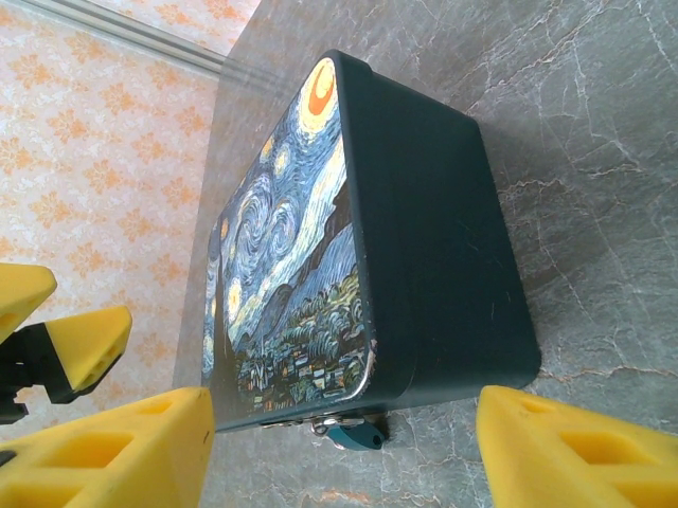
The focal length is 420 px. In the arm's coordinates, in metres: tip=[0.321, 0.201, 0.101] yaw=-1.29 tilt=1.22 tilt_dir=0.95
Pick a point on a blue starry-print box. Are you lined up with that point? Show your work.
Blue starry-print box: pixel (366, 290)
Going straight down, the gripper lands at: (568, 406)
Offset right in the image ≈ -0.006 m
Offset up in the image ≈ 0.030 m
Image right, in the arm's axes = (cos(yaw), sin(yaw)) = (cos(-1.29), sin(-1.29)) = (0.277, -0.961)
Image up, in the arm's axes = (-sin(yaw), cos(yaw)) = (0.961, 0.277)
Move = offset right * image right + offset up * image up = -0.006 * (0.277, -0.961) + 0.030 * (0.961, 0.277) = (0.027, 0.014) m
Goal = tip + move = (0.321, 0.201) + (0.027, 0.014) = (0.348, 0.215) m
Distance to move = sqrt(0.027^2 + 0.014^2) = 0.030 m
Lined up (within 0.02 m)? 0.030 >= 0.02, so no
